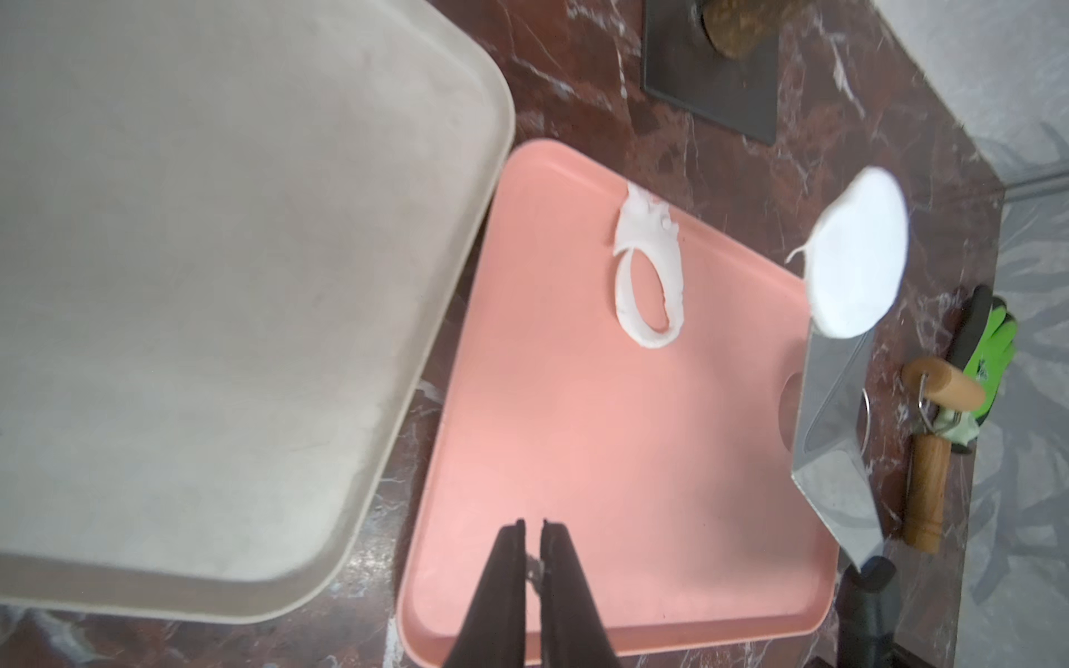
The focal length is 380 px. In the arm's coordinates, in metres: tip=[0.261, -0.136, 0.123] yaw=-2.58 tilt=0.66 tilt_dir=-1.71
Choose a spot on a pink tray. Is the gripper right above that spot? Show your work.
Pink tray: at (625, 441)
Spot straight below the gripper: (438, 444)
Offset right in the image ≈ 0.122 m
Offset up in the image ≈ -0.013 m
Image right, in the arm's axes = (cos(yaw), sin(yaw)) = (cos(-2.58), sin(-2.58)) = (-0.846, -0.533)
Image up, in the arm's axes = (-sin(yaw), cos(yaw)) = (0.533, -0.846)
Move = offset right × image right + offset up × image up = 0.122 × (-0.846, -0.533) + (-0.013) × (0.533, -0.846) = (-0.110, -0.054) m
Target = tip + move = (0.261, -0.136) + (-0.110, -0.054) = (0.151, -0.190) m
Distance to move = √((-0.110)² + (-0.054)²) = 0.123 m
Lined up (within 0.02 m)? 0.123 ≥ 0.02, so no
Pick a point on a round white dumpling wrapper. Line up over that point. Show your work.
Round white dumpling wrapper: at (855, 249)
Spot straight below the gripper: (438, 444)
Offset right in the image ≈ 0.126 m
Offset up in the image ≈ 0.079 m
Image right, in the arm's axes = (cos(yaw), sin(yaw)) = (cos(-2.58), sin(-2.58)) = (-0.846, -0.533)
Image up, in the arm's axes = (-sin(yaw), cos(yaw)) = (0.533, -0.846)
Move = offset right × image right + offset up × image up = 0.126 × (-0.846, -0.533) + 0.079 × (0.533, -0.846) = (-0.064, -0.134) m
Target = tip + move = (0.261, -0.136) + (-0.064, -0.134) = (0.197, -0.270) m
Distance to move = √((-0.064)² + (-0.134)²) = 0.148 m
Already lined up (within 0.02 m)? 0.148 ≥ 0.02, so no
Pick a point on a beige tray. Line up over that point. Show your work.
Beige tray: at (250, 158)
Spot straight below the gripper: (438, 444)
Offset right in the image ≈ -0.079 m
Offset up in the image ≈ 0.122 m
Image right, in the arm's axes = (cos(yaw), sin(yaw)) = (cos(-2.58), sin(-2.58)) = (-0.846, -0.533)
Image up, in the arm's axes = (-sin(yaw), cos(yaw)) = (0.533, -0.846)
Move = offset right × image right + offset up × image up = -0.079 × (-0.846, -0.533) + 0.122 × (0.533, -0.846) = (0.132, -0.061) m
Target = tip + move = (0.261, -0.136) + (0.132, -0.061) = (0.393, -0.197) m
Distance to move = √(0.132² + (-0.061)²) = 0.145 m
Already lined up (within 0.02 m)? 0.145 ≥ 0.02, so no
